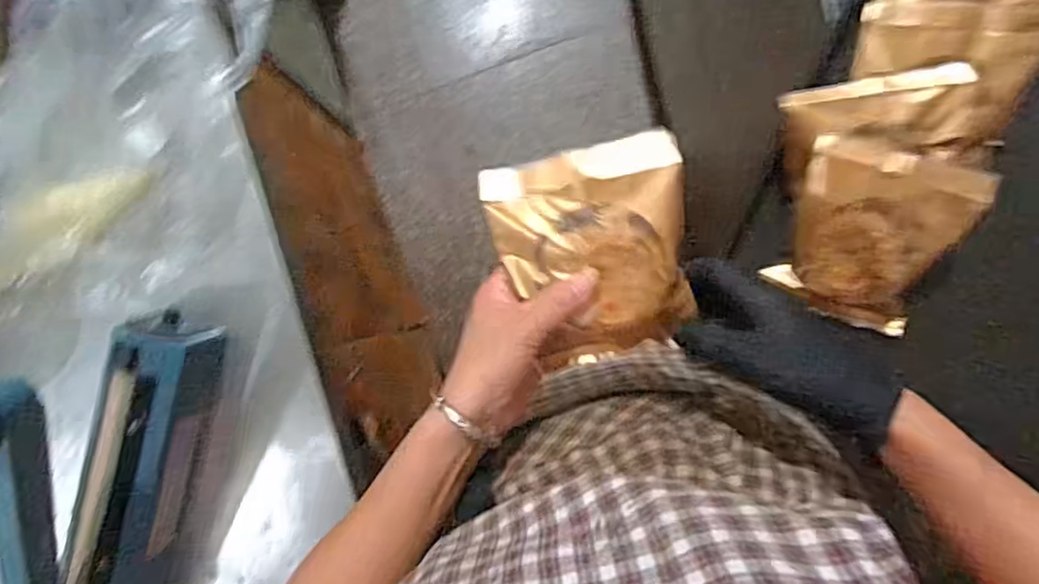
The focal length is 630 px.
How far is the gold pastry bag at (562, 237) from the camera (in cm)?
38.8
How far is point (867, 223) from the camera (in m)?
0.456
